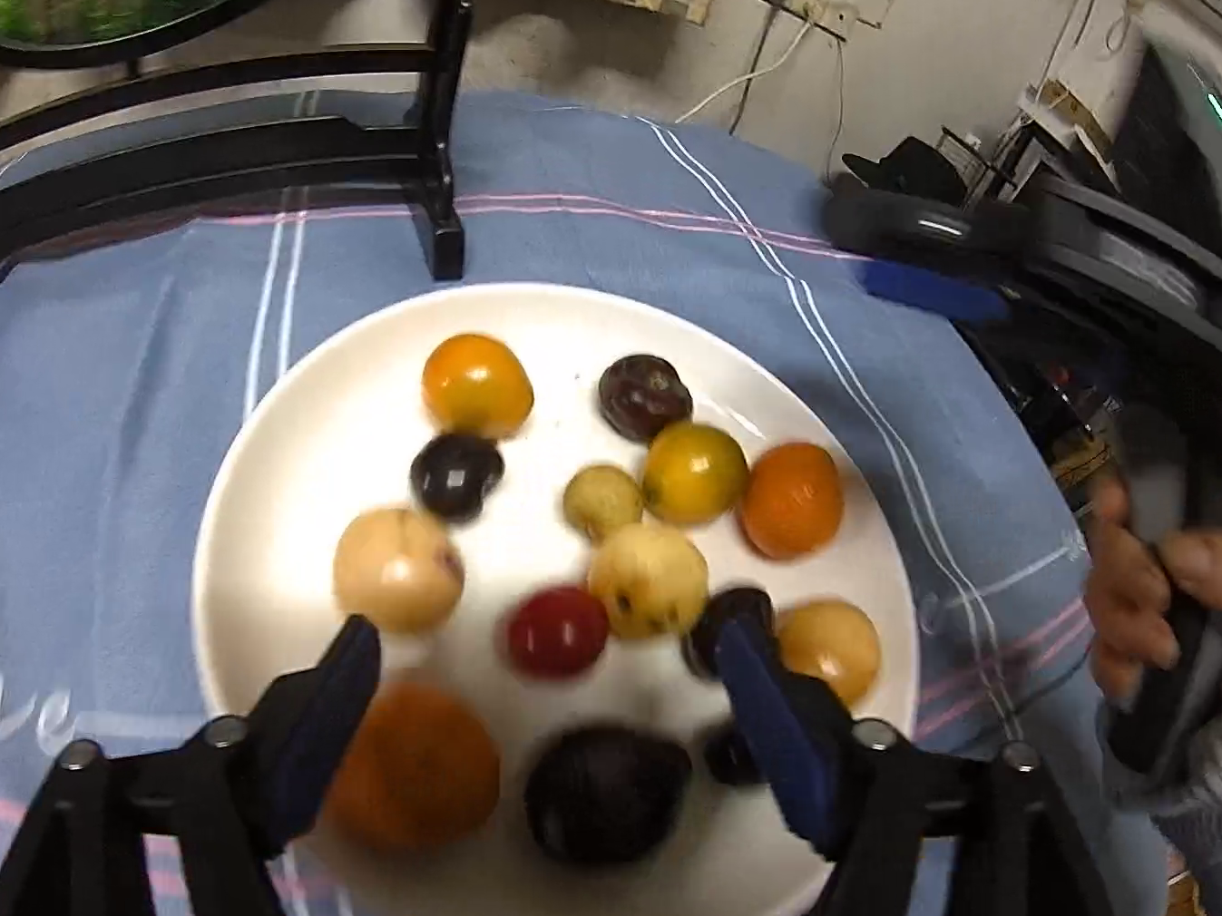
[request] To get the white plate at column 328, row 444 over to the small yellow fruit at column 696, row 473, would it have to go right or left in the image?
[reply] right
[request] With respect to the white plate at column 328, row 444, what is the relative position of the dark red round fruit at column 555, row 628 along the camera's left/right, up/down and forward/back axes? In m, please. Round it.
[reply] 0.08 m right, 0.05 m down and 0.03 m back
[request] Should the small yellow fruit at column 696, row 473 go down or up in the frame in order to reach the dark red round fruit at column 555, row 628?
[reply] down
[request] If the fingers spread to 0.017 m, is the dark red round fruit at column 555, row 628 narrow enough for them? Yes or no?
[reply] no
